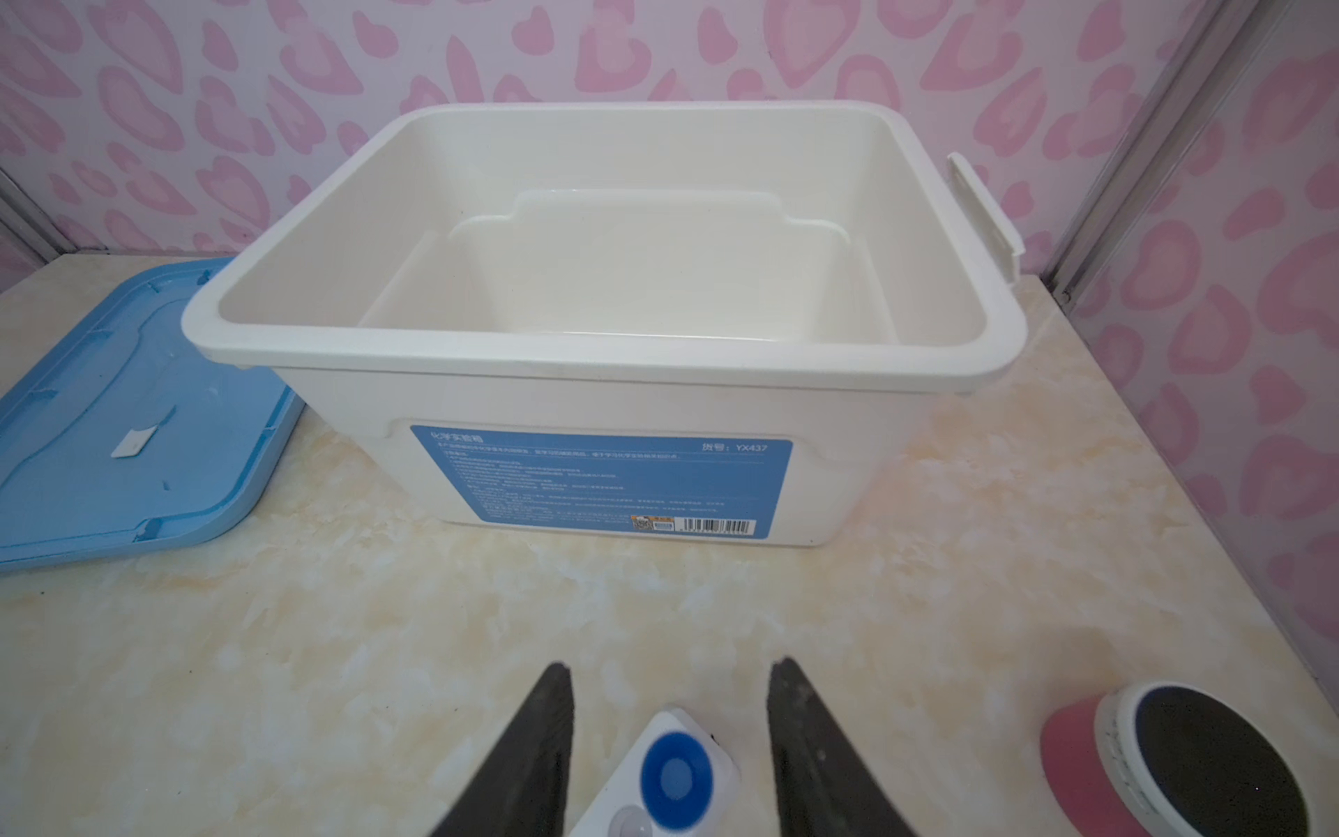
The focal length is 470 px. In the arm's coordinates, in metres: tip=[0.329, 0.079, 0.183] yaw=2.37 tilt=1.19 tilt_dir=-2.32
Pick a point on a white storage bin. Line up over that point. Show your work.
White storage bin: at (625, 318)
Where the gripper would land: (676, 767)
Offset right in the picture ≈ -0.039 m
Offset up in the picture ≈ 0.312 m
Picture right, in the arm's axes = (cos(yaw), sin(yaw)) = (cos(2.37), sin(2.37)) = (-0.717, 0.697)
Picture up, in the arm's axes = (-sin(yaw), cos(yaw)) = (-0.697, -0.717)
Move = offset right × picture right + offset up × picture up = -0.039 × (-0.717, 0.697) + 0.312 × (-0.697, -0.717) = (-0.190, -0.251) m
New position = tip + move = (0.329, 0.079) + (-0.190, -0.251) = (0.139, -0.172) m
Distance to move = √((-0.190)² + (-0.251)²) = 0.315 m
Already lined up (within 0.02 m)? 0.315 ≥ 0.02, so no
